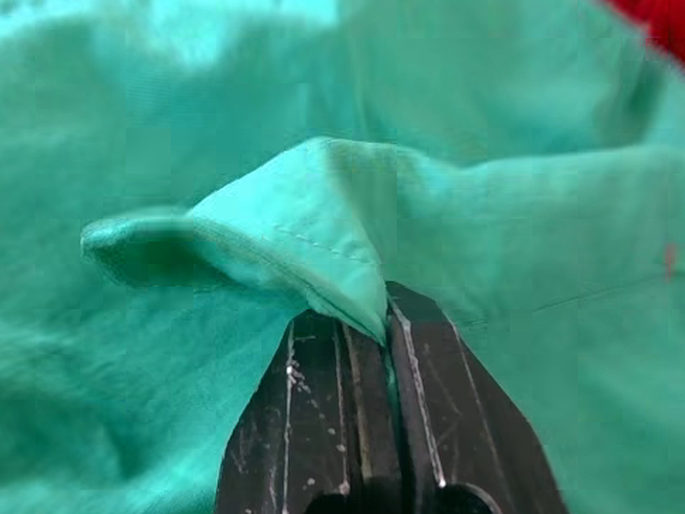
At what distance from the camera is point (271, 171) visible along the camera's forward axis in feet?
0.315

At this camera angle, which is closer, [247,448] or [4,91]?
[247,448]

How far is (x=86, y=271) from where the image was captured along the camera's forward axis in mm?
95

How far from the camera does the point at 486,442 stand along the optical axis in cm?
6.1

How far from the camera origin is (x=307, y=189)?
0.091 meters

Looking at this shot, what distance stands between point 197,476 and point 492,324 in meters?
0.065

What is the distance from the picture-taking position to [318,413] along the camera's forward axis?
0.202 ft

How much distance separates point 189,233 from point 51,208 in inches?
1.25

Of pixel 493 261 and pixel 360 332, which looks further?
pixel 493 261

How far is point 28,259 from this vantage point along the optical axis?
0.297 ft

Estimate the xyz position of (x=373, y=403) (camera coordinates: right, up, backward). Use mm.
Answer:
(4, -17, -64)

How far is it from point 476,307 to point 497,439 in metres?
0.054

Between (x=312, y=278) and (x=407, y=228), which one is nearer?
(x=312, y=278)

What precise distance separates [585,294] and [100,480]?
0.103 meters

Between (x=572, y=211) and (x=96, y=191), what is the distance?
0.320 feet

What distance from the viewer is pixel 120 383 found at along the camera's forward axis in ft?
0.295

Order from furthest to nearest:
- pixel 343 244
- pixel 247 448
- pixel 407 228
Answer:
pixel 407 228 → pixel 343 244 → pixel 247 448

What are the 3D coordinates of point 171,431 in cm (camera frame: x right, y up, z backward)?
(-2.8, -2.8, -8.8)

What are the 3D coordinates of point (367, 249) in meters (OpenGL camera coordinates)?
(0.004, 0.001, -0.085)

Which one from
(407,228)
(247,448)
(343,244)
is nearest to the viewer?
(247,448)

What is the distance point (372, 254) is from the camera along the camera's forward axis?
8.6cm

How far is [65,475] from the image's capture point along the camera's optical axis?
0.078m
